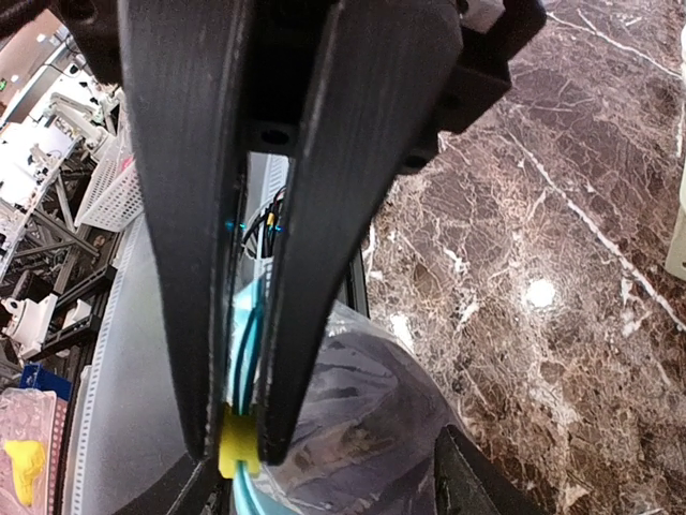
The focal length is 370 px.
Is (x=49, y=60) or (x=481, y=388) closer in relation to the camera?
(x=481, y=388)

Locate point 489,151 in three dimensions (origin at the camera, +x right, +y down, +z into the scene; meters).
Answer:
(0.155, -0.105, 0.332)

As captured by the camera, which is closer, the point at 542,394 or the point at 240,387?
the point at 240,387

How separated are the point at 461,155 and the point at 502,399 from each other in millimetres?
239

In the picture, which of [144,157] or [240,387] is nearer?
[144,157]

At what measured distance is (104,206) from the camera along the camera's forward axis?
25.02 inches

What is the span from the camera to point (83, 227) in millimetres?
3105

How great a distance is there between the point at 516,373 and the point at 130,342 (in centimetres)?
49.9

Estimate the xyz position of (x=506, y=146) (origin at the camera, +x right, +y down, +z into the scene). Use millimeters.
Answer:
(171, -110, 324)

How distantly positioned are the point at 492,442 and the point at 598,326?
0.107 meters

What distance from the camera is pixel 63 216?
2.882 meters

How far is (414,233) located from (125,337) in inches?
17.56

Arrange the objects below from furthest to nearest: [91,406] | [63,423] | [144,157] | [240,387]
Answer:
[63,423]
[91,406]
[240,387]
[144,157]

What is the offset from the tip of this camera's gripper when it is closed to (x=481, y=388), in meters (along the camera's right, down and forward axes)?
(0.103, 0.038, 0.136)

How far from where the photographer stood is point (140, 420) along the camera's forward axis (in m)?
0.381

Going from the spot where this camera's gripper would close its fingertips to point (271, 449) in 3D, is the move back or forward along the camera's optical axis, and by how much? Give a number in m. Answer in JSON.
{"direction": "back", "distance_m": 0.039}

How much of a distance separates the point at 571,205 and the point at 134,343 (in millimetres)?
556

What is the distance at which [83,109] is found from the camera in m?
0.924

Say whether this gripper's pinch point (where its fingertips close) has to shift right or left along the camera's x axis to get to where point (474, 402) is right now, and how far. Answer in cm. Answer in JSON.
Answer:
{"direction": "right", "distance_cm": 9.7}

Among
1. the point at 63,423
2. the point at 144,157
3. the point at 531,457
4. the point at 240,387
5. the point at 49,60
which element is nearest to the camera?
the point at 144,157

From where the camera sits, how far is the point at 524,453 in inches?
7.52

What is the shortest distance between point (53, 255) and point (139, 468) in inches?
135.80

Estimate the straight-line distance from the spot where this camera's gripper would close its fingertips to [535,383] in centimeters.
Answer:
18.2

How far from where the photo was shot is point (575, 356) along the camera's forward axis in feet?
0.671

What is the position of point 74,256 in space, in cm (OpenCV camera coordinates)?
(-245.8, -1.2, 290.5)

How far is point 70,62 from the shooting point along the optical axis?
64.4 cm

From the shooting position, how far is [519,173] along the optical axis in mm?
301
